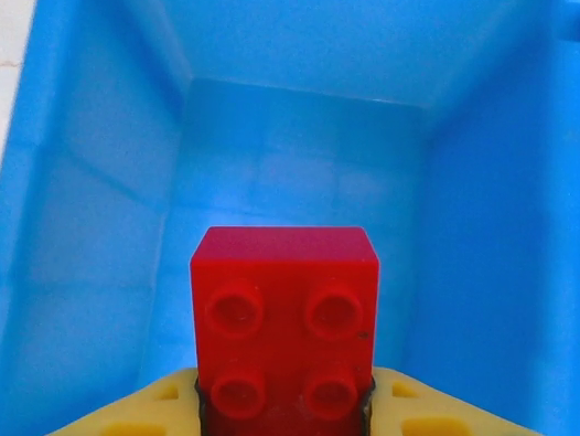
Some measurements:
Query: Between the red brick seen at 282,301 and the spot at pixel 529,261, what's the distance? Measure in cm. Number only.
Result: 8.2
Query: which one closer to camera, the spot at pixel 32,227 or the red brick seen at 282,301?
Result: red brick seen at 282,301
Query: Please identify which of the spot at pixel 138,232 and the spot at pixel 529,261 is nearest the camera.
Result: spot at pixel 529,261
